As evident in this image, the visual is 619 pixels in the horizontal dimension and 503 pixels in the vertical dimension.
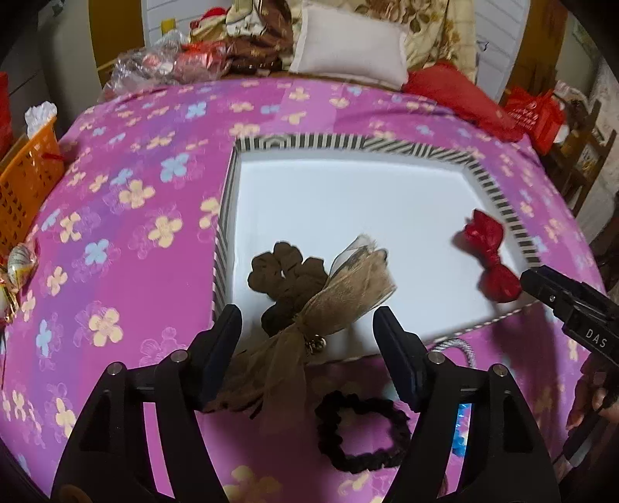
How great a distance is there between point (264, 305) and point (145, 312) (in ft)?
0.34

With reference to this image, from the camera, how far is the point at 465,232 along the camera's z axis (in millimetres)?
208

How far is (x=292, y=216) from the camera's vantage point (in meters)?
0.22

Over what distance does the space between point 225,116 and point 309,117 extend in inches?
5.87

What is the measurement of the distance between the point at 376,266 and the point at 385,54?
2.808ft

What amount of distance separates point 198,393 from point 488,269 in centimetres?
27.6

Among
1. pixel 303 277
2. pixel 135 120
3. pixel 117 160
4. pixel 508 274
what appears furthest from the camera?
pixel 135 120

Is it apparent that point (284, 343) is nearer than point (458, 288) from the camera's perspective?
Yes

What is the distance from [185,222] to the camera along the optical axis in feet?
0.70

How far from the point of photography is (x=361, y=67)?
58.8 centimetres

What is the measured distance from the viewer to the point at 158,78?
51.3cm

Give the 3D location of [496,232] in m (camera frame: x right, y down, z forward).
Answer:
(0.212, -0.023, 0.202)

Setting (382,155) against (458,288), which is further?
(382,155)

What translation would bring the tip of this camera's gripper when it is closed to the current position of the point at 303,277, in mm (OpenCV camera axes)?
(-1, -18, 31)

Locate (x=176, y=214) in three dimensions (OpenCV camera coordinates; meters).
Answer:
(-0.133, -0.039, 0.217)

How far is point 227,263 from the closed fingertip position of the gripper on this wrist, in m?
0.08

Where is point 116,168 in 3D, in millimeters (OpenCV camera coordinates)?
(-287, -128, 259)

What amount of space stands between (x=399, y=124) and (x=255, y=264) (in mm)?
374

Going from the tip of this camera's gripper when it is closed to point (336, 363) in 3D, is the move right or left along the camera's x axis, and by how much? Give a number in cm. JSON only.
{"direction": "right", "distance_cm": 2.1}

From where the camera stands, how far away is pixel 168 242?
0.20 m

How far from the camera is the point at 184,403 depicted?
0.171ft

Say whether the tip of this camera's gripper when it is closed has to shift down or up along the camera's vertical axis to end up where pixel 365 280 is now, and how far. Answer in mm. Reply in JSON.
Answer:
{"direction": "up", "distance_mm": 20}

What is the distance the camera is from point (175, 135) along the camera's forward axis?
12.04 inches

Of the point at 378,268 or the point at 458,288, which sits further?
the point at 458,288

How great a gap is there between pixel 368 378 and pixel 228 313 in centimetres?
11.2

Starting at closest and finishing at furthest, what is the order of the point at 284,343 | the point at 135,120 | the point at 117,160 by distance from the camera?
the point at 284,343 < the point at 117,160 < the point at 135,120

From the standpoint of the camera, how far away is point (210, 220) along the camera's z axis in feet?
0.70
